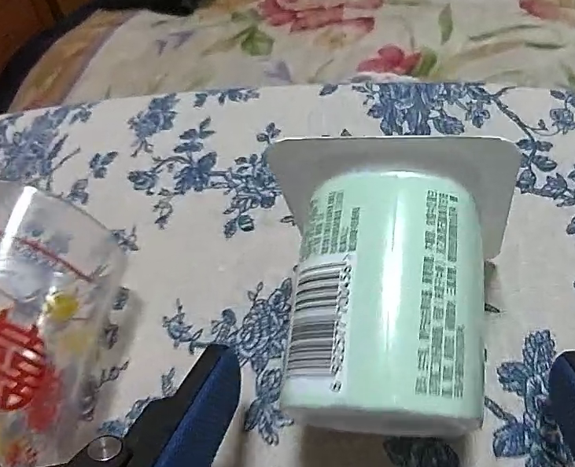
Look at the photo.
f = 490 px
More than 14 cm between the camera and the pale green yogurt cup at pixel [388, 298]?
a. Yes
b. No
b
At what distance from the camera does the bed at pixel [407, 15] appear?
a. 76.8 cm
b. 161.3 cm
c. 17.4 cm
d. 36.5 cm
a
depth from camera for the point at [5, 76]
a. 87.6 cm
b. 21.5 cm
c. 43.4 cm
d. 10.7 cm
a
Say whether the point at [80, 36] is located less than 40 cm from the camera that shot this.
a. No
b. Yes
a
